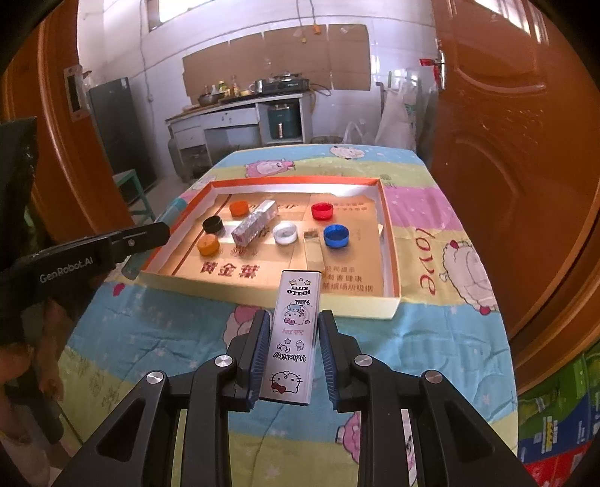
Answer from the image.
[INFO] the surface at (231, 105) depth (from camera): 54.8 inches
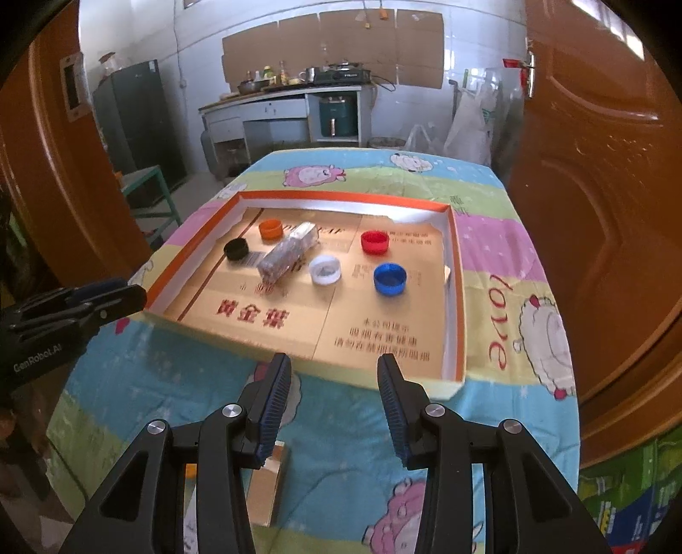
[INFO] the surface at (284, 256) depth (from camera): 10.2 inches
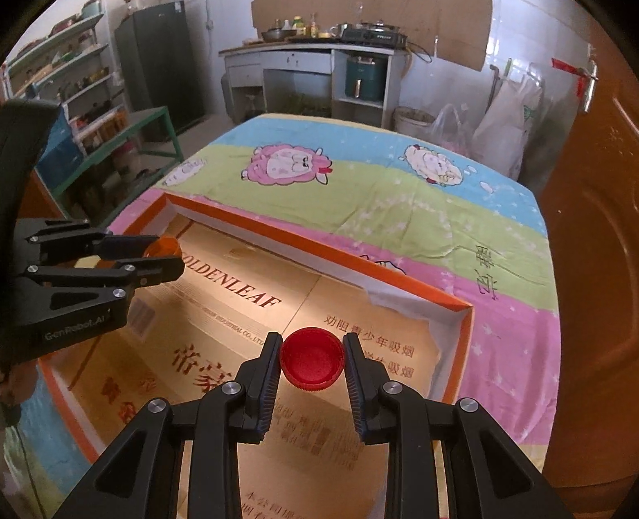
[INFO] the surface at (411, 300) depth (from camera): 6.5 inches
